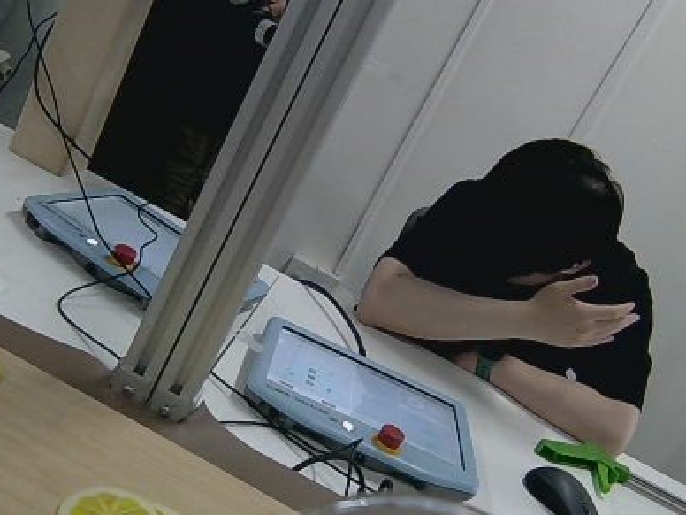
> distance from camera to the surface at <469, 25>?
Around 2.346 m
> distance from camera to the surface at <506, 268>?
Around 1.291 m
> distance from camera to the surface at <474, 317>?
Around 1.243 m
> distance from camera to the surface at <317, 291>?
Around 1.341 m
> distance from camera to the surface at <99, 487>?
Around 0.506 m
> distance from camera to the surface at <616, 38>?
Around 2.325 m
